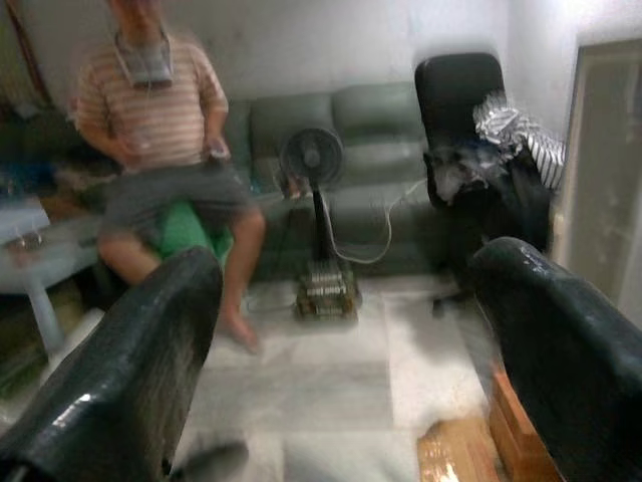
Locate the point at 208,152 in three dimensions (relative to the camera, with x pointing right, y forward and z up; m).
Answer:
(-0.378, 1.357, 0.285)

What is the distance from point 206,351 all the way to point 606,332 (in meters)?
0.08

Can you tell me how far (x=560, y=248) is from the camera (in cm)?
84.7

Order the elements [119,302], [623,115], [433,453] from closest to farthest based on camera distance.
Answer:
[119,302] < [623,115] < [433,453]

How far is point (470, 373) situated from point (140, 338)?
1.38 meters

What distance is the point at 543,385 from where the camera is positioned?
0.08 meters

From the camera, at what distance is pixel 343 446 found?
1.07 metres

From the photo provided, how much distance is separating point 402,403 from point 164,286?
49.02 inches

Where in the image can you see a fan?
(313, 162)

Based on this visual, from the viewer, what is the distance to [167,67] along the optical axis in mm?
1205

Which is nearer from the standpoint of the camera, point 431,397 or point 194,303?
point 194,303

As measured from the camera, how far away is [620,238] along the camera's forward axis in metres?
0.82

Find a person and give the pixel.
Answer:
(162, 121)

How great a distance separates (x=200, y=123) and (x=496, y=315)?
4.476ft

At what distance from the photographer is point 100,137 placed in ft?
4.09

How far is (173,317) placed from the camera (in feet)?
0.23

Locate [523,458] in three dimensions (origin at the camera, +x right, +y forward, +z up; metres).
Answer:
(0.442, 0.871, -0.482)

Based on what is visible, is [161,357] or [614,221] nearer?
[161,357]

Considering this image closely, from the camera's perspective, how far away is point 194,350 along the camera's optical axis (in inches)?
3.27
